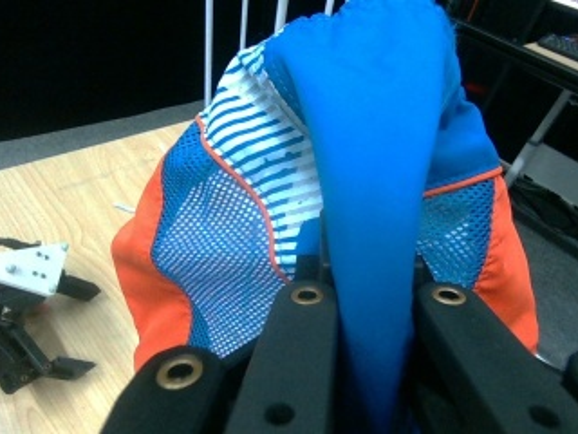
Estimate the distance between the camera and point (551, 55). No need to be exact.
Approx. 44 inches.
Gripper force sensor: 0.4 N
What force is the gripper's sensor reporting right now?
0.4 N
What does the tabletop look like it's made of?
It looks like light-colored wood or a wood-effect laminate.
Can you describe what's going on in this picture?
A black gripper is holding up a piece of colorful fabric with blue, orange, mesh and striped sections above a light wooden table. Another black mechanical device with a white plate sits at the left edge. The background is mostly dark, with some grey flooring and a few metal bars in view.
Would you say point (280, 147) or point (76, 221) is farther from the camera?
Point (76, 221).
Does the point seen at (295, 181) lie beyond 1.8 inches of the camera?
Yes.
